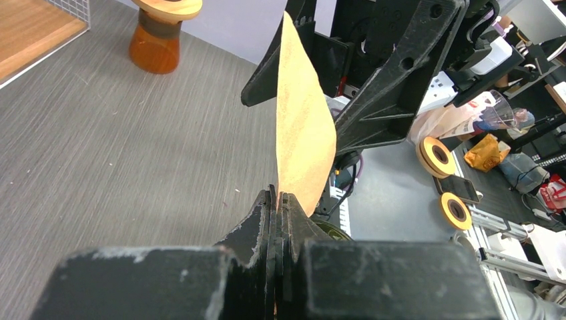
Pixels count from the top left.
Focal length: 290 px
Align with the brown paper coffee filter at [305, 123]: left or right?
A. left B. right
B
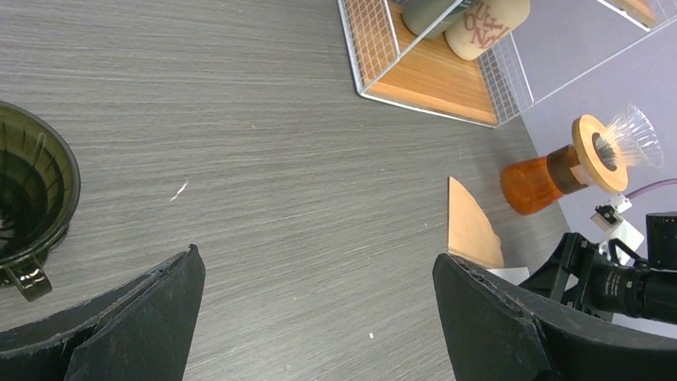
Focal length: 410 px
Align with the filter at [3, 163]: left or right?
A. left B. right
A
